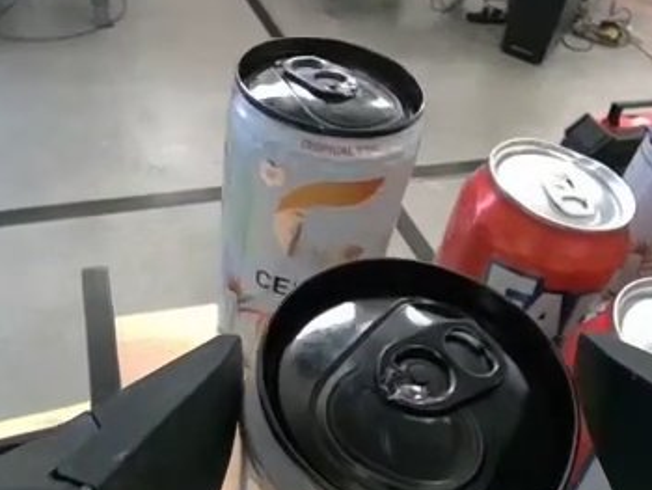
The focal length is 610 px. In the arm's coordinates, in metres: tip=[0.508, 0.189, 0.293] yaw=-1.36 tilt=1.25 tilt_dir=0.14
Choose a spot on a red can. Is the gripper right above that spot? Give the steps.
Red can: pixel (543, 224)
Going straight down, the gripper lands at: (415, 363)
Gap right in the image ≈ 0.058 m
Gap up in the image ≈ 0.091 m
Image right, in the arm's axes = (cos(yaw), sin(yaw)) = (cos(-1.36), sin(-1.36)) = (0.209, -0.978)
Image up, in the arm's axes = (-sin(yaw), cos(yaw)) = (0.978, 0.209)
Move = gap right × image right + gap up × image up = 0.058 × (0.209, -0.978) + 0.091 × (0.978, 0.209) = (0.101, -0.038) m
New position = tip + move = (0.508, 0.189) + (0.101, -0.038) = (0.609, 0.151) m
Distance to move = √(0.101² + (-0.038)²) = 0.108 m
Lined up (within 0.02 m)? 0.108 ≥ 0.02, so no
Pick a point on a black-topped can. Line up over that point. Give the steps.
Black-topped can: pixel (401, 412)
Going straight down, the gripper lands at: (415, 363)
Gap right in the image ≈ -0.007 m
Gap up in the image ≈ -0.021 m
Image right, in the arm's axes = (cos(yaw), sin(yaw)) = (cos(-1.36), sin(-1.36)) = (0.209, -0.978)
Image up, in the arm's axes = (-sin(yaw), cos(yaw)) = (0.978, 0.209)
Move = gap right × image right + gap up × image up = -0.007 × (0.209, -0.978) + (-0.021) × (0.978, 0.209) = (-0.022, 0.002) m
New position = tip + move = (0.508, 0.189) + (-0.022, 0.002) = (0.486, 0.191) m
Distance to move = √((-0.022)² + 0.002²) = 0.022 m
Lined up to begin with (within 0.02 m)? 0.022 ≥ 0.02, so no
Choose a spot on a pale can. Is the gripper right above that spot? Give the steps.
Pale can: pixel (315, 170)
Going straight down, the gripper lands at: (415, 363)
Gap right in the image ≈ -0.021 m
Gap up in the image ≈ 0.063 m
Image right, in the arm's axes = (cos(yaw), sin(yaw)) = (cos(-1.36), sin(-1.36)) = (0.209, -0.978)
Image up, in the arm's axes = (-sin(yaw), cos(yaw)) = (0.978, 0.209)
Move = gap right × image right + gap up × image up = -0.021 × (0.209, -0.978) + 0.063 × (0.978, 0.209) = (0.057, 0.034) m
New position = tip + move = (0.508, 0.189) + (0.057, 0.034) = (0.565, 0.223) m
Distance to move = √(0.057² + 0.034²) = 0.066 m
Lined up (within 0.02 m)? 0.066 ≥ 0.02, so no
